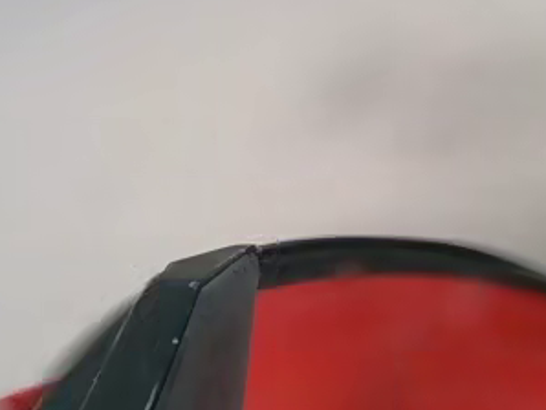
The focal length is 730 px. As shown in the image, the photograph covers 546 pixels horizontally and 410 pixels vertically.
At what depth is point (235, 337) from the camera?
3.55 inches

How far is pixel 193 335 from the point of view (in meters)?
0.074

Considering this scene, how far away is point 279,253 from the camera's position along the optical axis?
0.923 feet

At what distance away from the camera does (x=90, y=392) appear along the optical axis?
67mm
